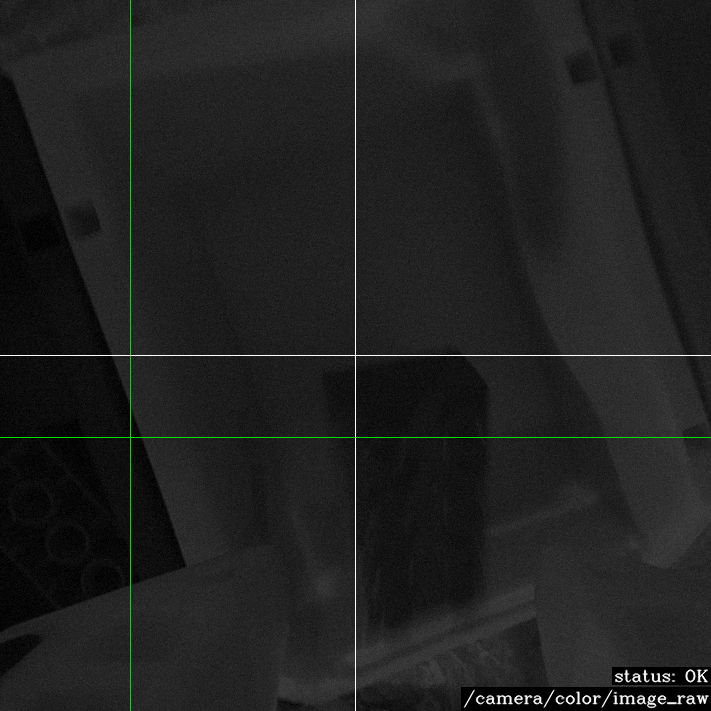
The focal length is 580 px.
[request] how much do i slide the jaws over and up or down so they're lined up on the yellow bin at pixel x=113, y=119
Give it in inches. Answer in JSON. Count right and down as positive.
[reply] {"right_in": -2.6, "down_in": -2.5}
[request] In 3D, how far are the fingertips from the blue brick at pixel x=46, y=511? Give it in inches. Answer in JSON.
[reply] {"value_in": 4.8}
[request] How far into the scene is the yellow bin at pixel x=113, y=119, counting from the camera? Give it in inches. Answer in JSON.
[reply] {"value_in": 5.1}
